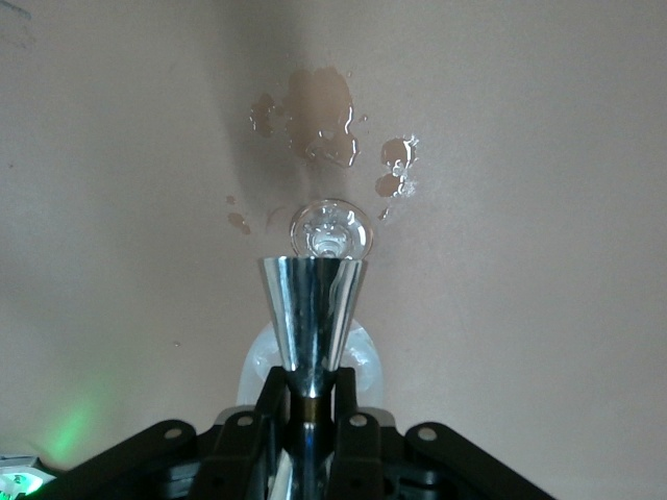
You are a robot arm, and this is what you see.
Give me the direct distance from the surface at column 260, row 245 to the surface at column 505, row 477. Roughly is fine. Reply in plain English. They're about 11 inches apart.
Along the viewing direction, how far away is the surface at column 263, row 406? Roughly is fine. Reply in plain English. I'd say 5 inches.
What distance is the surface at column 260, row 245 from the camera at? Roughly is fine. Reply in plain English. Estimated at 14 inches.
